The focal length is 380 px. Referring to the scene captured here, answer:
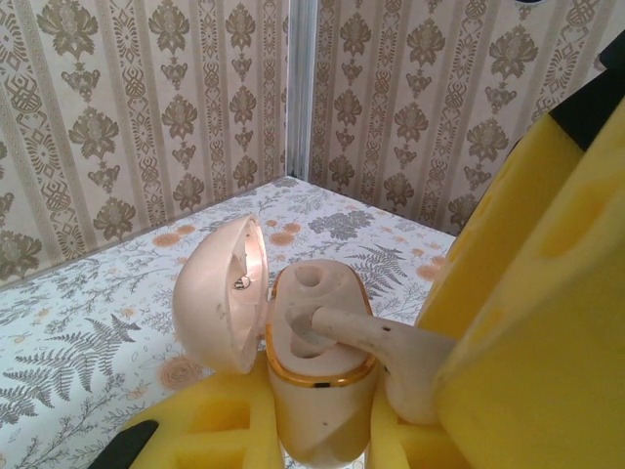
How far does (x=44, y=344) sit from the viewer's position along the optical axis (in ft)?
1.341

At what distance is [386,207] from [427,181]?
0.113 m

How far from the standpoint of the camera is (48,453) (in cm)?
31.2

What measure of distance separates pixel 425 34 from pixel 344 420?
70.1cm

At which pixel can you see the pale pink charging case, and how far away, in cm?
(316, 391), 6.4 cm

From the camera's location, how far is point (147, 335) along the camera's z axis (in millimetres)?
429

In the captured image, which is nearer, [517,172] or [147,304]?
[517,172]

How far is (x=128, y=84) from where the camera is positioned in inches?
21.58

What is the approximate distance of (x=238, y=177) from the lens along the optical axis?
793 millimetres

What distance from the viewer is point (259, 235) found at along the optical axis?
0.108 m

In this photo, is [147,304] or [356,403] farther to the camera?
[147,304]

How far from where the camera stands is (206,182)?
72.8cm

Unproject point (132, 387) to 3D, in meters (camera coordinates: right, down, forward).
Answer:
(-0.180, 0.149, 0.370)

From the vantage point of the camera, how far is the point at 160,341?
42.3 centimetres

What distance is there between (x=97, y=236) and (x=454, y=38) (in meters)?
0.652

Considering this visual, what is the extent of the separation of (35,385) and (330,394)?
42.4 centimetres

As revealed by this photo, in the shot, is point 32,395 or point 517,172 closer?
point 517,172

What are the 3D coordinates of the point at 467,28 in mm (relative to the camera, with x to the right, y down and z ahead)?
(239, -325, 594)
